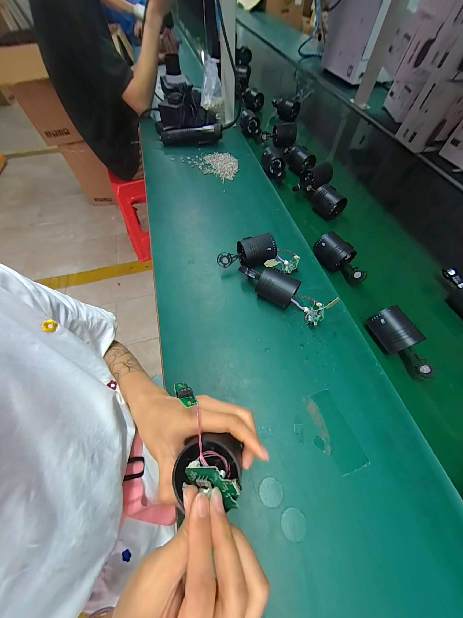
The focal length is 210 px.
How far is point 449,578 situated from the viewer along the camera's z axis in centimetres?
23.2

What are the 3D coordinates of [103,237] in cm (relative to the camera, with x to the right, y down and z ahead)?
(-100.3, -55.8, 165.2)

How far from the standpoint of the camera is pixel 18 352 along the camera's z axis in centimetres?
19.7

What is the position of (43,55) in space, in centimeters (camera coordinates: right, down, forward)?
(-66.3, -89.4, 74.2)

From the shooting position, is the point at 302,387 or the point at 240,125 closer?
the point at 302,387

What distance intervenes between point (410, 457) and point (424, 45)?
3.686 ft

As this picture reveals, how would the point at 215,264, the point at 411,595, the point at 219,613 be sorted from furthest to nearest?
the point at 215,264
the point at 411,595
the point at 219,613

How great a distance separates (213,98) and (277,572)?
1.251 m

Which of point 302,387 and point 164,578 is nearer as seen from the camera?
point 164,578

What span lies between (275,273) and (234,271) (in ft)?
0.317

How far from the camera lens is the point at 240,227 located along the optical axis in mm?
510

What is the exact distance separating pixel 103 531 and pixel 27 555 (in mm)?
77

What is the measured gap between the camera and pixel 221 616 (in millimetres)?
113

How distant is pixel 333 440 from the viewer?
0.965 ft

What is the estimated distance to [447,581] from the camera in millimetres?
231

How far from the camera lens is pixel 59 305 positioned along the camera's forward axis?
10.20 inches

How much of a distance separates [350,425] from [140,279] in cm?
137.4

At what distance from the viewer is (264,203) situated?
0.545 meters

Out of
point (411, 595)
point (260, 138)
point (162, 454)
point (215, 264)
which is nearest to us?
point (162, 454)

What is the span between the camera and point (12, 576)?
15.0cm

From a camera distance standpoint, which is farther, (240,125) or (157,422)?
(240,125)

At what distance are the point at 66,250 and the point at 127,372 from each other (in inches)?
71.88

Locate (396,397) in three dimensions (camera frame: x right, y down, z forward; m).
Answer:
(0.252, 0.134, 0.320)
